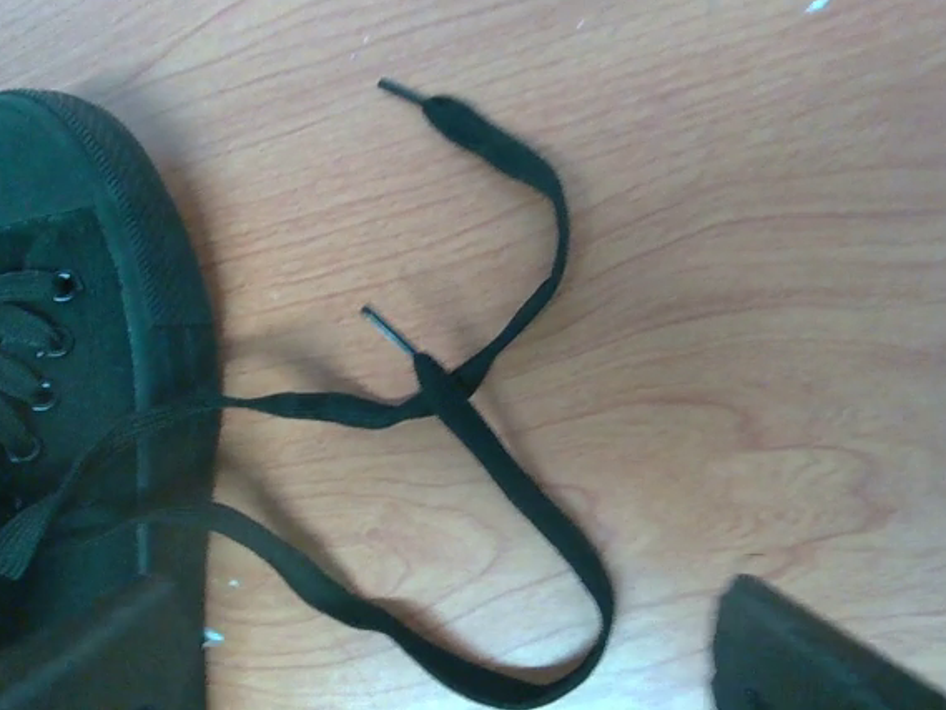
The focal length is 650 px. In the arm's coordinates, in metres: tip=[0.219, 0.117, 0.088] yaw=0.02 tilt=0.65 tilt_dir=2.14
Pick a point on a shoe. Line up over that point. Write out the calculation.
Shoe: pixel (83, 404)
Going straight down, the gripper lands at: (560, 538)
Offset right in the picture ≈ -0.129 m
Offset up in the picture ≈ 0.035 m
Picture right, in the arm's axes = (cos(yaw), sin(yaw)) = (cos(0.02), sin(0.02)) = (1.000, 0.020)
Picture up, in the arm's axes = (-sin(yaw), cos(yaw)) = (-0.020, 1.000)
Move = offset right × picture right + offset up × picture up = -0.129 × (1.000, 0.020) + 0.035 × (-0.020, 1.000) = (-0.130, 0.032) m
Goal = tip + move = (0.219, 0.117) + (-0.130, 0.032) = (0.089, 0.149) m
Length of the move = √((-0.130)² + 0.032²) = 0.134 m
Lined up to begin with (within 0.02 m)? 0.134 ≥ 0.02, so no
